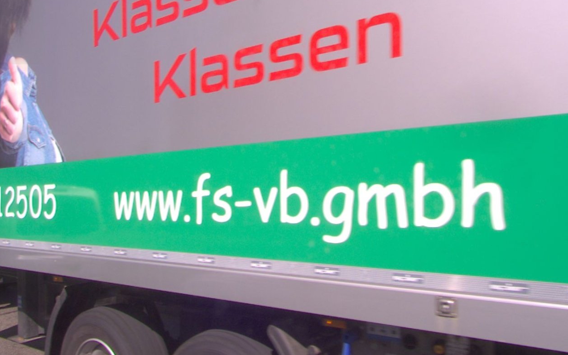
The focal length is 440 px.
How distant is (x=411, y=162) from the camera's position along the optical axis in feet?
4.59

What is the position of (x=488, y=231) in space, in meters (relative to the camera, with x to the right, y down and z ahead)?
(0.75, 0.19, 1.59)

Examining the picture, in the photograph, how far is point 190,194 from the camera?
83.9 inches

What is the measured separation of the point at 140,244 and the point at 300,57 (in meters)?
1.30

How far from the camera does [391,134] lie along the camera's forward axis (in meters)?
1.44

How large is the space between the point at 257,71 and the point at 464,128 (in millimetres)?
883

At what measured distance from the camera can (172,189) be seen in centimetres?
220

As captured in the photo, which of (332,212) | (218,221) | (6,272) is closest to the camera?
(332,212)

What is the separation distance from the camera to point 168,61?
2208mm

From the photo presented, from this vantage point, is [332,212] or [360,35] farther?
[332,212]

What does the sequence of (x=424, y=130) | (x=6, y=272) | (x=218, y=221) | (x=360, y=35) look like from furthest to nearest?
(x=6, y=272) > (x=218, y=221) > (x=360, y=35) > (x=424, y=130)

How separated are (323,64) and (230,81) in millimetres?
458

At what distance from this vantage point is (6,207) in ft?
19.8

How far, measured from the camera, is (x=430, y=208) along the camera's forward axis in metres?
1.41

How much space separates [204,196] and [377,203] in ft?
2.92

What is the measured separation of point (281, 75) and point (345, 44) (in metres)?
0.43

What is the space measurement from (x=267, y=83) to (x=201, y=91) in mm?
486

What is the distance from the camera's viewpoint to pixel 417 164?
4.51 ft

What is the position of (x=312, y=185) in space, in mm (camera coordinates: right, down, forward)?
(114, 31, 1756)

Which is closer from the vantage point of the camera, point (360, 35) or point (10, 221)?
point (360, 35)

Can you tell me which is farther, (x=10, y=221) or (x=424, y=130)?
(x=10, y=221)

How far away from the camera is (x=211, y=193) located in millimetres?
2053

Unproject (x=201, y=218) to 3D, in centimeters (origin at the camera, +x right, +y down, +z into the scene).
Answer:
(-38, 19, 206)
